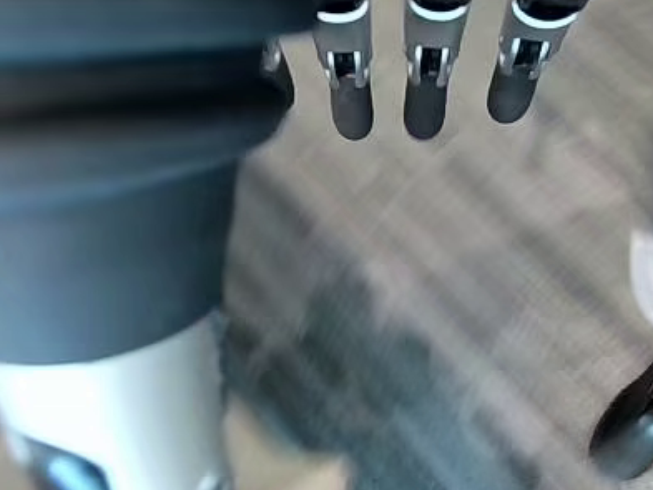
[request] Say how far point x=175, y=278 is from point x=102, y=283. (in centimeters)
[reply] That's roughly 0.9cm.
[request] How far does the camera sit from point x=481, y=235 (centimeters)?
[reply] It's about 54.5cm away.
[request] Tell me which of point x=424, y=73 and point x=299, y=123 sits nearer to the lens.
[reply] Point x=424, y=73 is in front.
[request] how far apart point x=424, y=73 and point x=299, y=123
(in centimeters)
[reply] Straight line: 49.3cm.
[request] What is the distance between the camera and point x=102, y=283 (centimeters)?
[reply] 7.1cm.
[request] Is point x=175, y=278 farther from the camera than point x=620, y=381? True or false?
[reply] false
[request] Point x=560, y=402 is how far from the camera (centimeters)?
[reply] 51.1cm from the camera.
